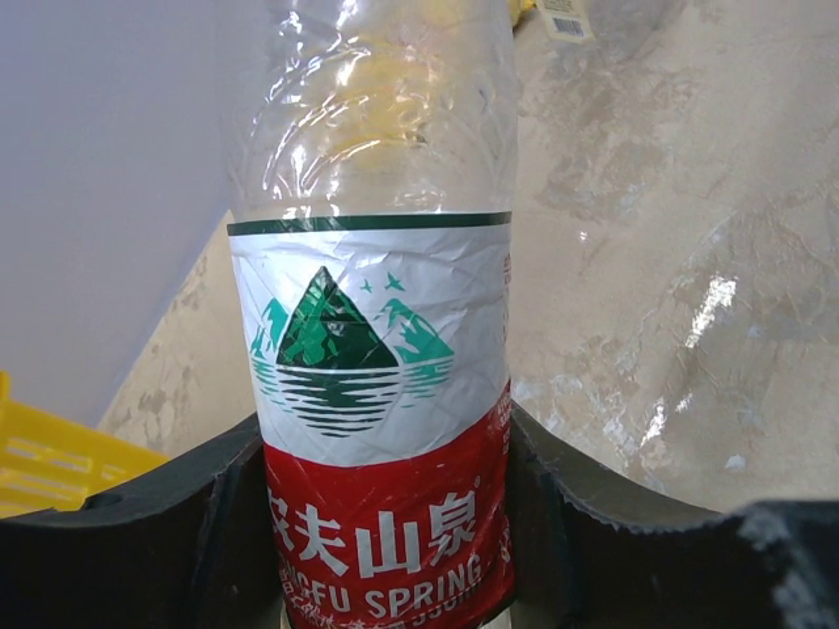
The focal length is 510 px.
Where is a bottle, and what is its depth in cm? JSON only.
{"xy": [369, 110], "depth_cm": 7.9}
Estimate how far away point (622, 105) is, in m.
0.40
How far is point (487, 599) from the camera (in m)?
0.10
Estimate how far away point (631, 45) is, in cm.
42.2
